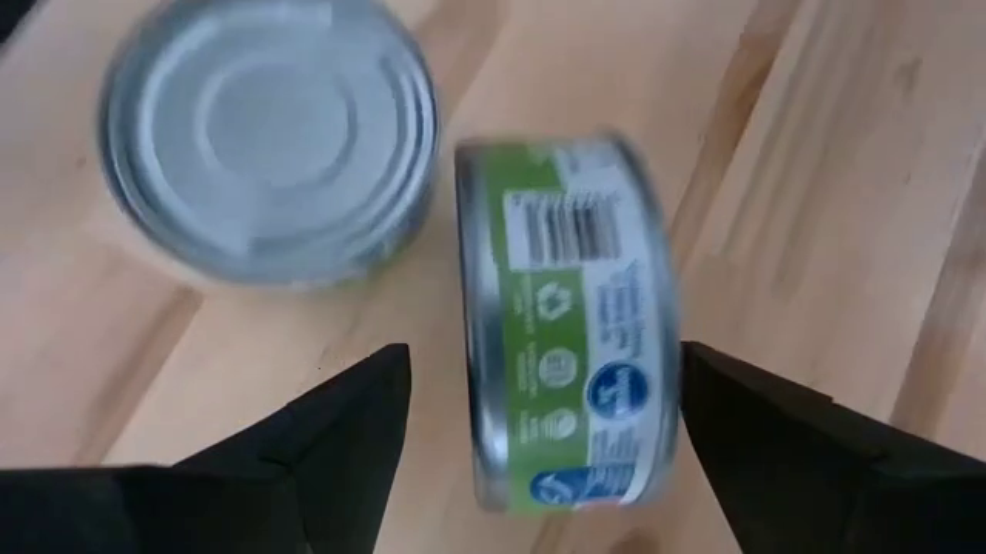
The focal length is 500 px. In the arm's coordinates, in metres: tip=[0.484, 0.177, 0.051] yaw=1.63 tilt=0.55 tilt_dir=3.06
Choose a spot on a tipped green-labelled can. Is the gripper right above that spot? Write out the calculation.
Tipped green-labelled can: pixel (566, 323)
Where the gripper would land: (551, 363)
Error right in the picture ≈ -0.004 m
Error up in the picture ≈ 0.005 m
Picture right, in the arm's axes = (cos(yaw), sin(yaw)) = (cos(1.63), sin(1.63)) = (-0.059, 0.998)
Picture up, in the arm's axes = (-sin(yaw), cos(yaw)) = (-0.998, -0.059)
Move = error right * picture right + error up * picture up = -0.004 * (-0.059, 0.998) + 0.005 * (-0.998, -0.059) = (-0.005, -0.004) m
Target = tip + move = (0.484, 0.177) + (-0.005, -0.004) = (0.479, 0.173) m
Distance to move = sqrt((-0.005)^2 + (-0.004)^2) = 0.006 m
Lined up (within 0.02 m)? 0.006 < 0.02, so yes
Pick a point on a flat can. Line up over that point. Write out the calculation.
Flat can: pixel (271, 139)
Where the gripper would land: (551, 363)
Error right in the picture ≈ -0.071 m
Error up in the picture ≈ 0.058 m
Picture right, in the arm's axes = (cos(yaw), sin(yaw)) = (cos(1.63), sin(1.63)) = (-0.059, 0.998)
Picture up, in the arm's axes = (-sin(yaw), cos(yaw)) = (-0.998, -0.059)
Move = error right * picture right + error up * picture up = -0.071 * (-0.059, 0.998) + 0.058 * (-0.998, -0.059) = (-0.054, -0.074) m
Target = tip + move = (0.484, 0.177) + (-0.054, -0.074) = (0.430, 0.103) m
Distance to move = sqrt((-0.054)^2 + (-0.074)^2) = 0.092 m
Lined up before the move (within 0.02 m)? 0.092 >= 0.02, so no
